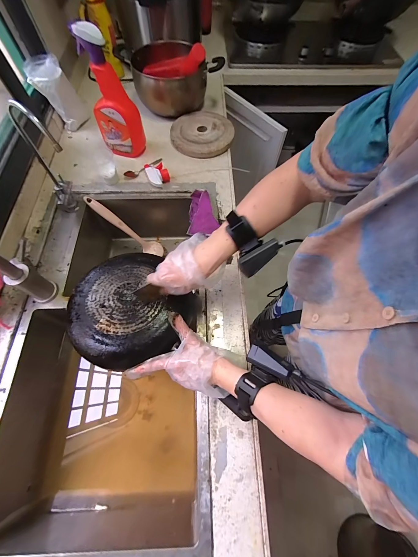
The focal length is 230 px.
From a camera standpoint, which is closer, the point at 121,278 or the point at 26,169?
the point at 121,278

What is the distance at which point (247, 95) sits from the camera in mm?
1127

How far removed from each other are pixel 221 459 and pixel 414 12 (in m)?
2.198

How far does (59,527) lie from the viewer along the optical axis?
1.369 ft

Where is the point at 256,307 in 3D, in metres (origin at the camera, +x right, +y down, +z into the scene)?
(0.312, 0.189, 1.541)

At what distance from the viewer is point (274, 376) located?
1.174ft

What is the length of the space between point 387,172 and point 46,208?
74.7cm

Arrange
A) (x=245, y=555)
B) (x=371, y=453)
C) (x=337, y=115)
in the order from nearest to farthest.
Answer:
(x=371, y=453), (x=337, y=115), (x=245, y=555)

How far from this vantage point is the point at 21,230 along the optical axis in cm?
60.8

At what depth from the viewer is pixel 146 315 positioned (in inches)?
17.46

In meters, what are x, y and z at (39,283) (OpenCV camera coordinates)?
(-0.365, 0.011, 0.502)

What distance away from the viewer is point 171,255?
1.329ft

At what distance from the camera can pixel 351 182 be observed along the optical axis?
0.880ft

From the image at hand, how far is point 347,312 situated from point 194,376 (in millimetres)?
261

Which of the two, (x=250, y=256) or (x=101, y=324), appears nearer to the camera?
(x=250, y=256)

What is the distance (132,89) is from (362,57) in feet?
3.888

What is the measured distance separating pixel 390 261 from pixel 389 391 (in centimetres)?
11.9

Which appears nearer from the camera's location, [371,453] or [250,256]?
[371,453]

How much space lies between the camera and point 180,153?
75.4 cm

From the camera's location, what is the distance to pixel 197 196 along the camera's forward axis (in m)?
0.653

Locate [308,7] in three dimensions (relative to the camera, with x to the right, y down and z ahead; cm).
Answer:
(61.5, -167.1, 143.6)

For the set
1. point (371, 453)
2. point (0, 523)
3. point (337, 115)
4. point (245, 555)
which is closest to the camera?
point (371, 453)

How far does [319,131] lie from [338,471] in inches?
15.21
